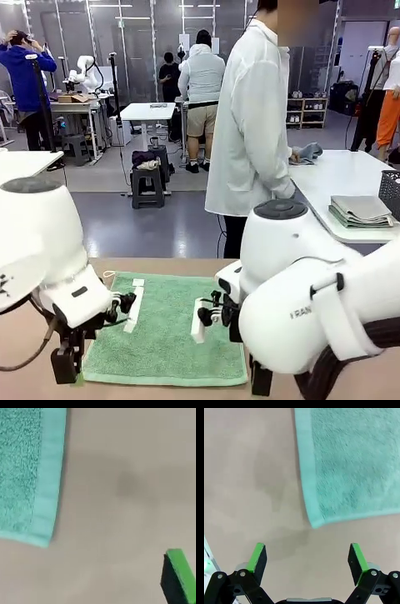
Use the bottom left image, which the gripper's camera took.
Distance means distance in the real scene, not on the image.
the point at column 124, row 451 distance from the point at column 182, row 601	12.1 cm
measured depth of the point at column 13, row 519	22.9 cm
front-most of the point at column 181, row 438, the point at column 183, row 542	The point at column 181, row 438
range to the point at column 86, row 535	23.5 cm
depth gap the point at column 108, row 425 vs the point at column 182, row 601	8.8 cm
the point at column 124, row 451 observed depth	20.5 cm
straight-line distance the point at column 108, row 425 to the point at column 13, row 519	10.2 cm
